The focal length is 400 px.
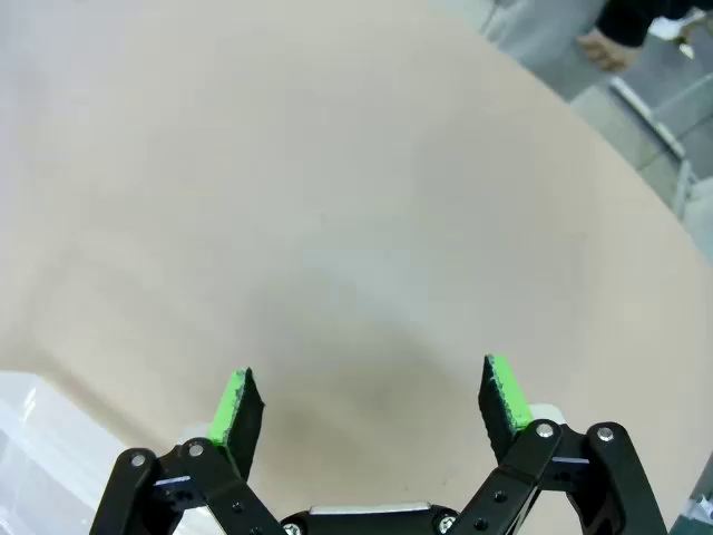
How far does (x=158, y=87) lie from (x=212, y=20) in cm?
7.1

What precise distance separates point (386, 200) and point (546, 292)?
0.130 m

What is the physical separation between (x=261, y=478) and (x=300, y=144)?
0.215 meters

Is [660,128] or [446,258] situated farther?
[660,128]

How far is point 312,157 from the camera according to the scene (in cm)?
25.4

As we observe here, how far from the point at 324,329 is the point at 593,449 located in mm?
175

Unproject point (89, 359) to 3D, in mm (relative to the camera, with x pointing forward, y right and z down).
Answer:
(220, -174, 54)

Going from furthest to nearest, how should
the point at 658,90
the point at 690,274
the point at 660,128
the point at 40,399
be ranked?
the point at 660,128, the point at 658,90, the point at 690,274, the point at 40,399

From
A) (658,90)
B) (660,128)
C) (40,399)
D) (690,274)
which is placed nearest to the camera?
(40,399)

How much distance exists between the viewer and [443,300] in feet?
0.835

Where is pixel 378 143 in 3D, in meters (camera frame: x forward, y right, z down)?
(0.261, 0.014, -0.089)

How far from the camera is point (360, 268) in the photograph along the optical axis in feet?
0.820

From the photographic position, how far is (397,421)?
0.241 metres

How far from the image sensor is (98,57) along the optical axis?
243 millimetres

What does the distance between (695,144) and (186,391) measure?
2.200 meters

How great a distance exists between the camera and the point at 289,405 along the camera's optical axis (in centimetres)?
23.4

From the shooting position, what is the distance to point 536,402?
0.255 meters

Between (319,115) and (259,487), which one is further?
(319,115)

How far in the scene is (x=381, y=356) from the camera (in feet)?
0.804

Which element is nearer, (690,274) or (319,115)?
(319,115)

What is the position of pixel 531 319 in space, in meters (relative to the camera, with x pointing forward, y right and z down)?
(0.261, 0.121, 0.030)

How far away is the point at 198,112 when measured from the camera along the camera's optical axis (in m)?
0.248

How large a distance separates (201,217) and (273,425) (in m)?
0.136
